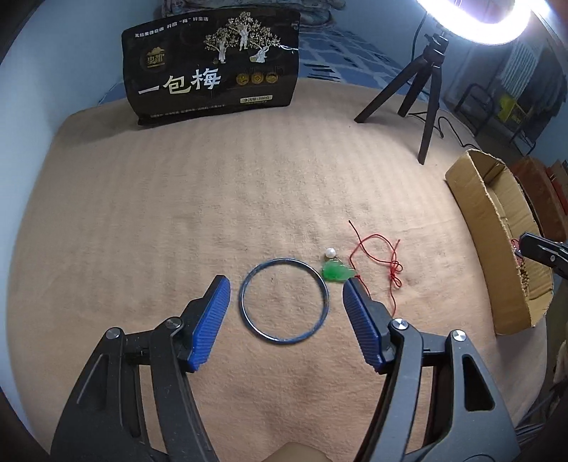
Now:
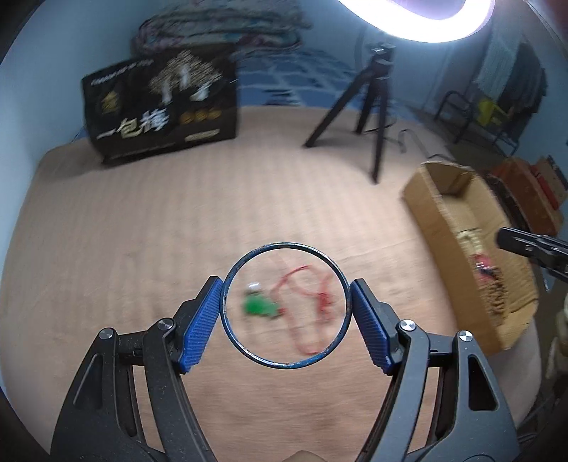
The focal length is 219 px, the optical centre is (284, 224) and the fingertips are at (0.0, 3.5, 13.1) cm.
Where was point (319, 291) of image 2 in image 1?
[391, 259]
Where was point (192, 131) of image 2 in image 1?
[245, 94]
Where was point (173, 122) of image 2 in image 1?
[226, 82]
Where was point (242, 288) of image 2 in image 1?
[319, 254]
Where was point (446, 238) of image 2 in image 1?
[490, 219]
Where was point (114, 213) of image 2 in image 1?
[157, 173]
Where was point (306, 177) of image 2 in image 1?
[364, 150]
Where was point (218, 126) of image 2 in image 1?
[272, 92]
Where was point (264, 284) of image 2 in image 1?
[339, 250]
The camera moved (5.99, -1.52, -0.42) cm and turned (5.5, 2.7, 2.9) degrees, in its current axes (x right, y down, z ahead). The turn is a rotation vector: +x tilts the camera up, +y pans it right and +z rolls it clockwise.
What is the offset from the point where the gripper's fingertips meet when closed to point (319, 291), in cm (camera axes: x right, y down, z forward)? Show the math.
Same point in image 1: (391, 259)
Lens distortion: too large to triangulate
Estimated depth ≈ 19.7 cm
Right of the camera ≈ 3.3 cm
Down from the camera ≈ 6.4 cm
From the fingertips = (right, down, depth) - fingertips = (3.3, 6.4, 19.7) - (0.0, 3.5, 13.1) = (3.3, 2.9, 6.6) cm
If I closed now, would that point be between the fingertips? no
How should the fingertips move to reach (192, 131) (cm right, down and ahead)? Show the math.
Same point in image 1: (245, 94)
Lens distortion: too large to triangulate
Estimated depth ≈ 27.6 cm
Right of the camera ≈ -13.4 cm
Down from the camera ≈ -13.3 cm
From the fingertips = (right, down, depth) - fingertips = (-13.4, -13.3, 27.6) - (0.0, 3.5, 13.1) = (-13.4, -16.8, 14.5) cm
If I closed now, would that point be between the fingertips? no
